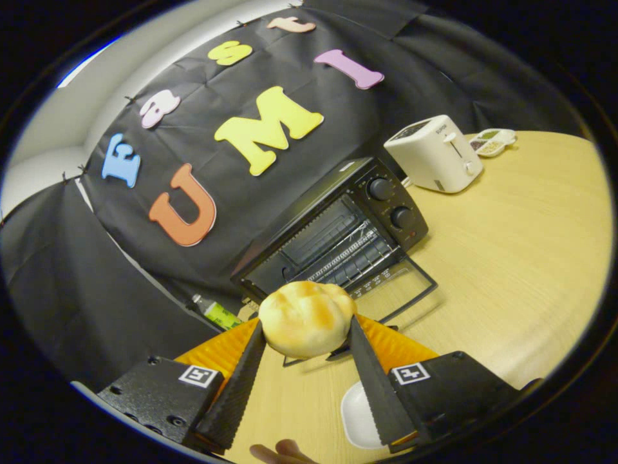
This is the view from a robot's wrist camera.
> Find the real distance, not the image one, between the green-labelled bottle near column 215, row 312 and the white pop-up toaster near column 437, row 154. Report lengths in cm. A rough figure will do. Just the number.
69
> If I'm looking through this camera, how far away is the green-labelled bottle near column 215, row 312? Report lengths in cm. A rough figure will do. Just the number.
51
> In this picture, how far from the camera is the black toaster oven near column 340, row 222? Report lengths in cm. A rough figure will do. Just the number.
55
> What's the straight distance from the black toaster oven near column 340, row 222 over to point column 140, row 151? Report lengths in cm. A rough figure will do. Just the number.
104
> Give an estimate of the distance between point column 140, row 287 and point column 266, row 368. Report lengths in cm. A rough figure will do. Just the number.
76
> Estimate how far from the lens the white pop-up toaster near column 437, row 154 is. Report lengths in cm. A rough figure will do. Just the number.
31
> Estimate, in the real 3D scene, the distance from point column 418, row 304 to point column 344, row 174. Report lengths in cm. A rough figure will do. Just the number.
25
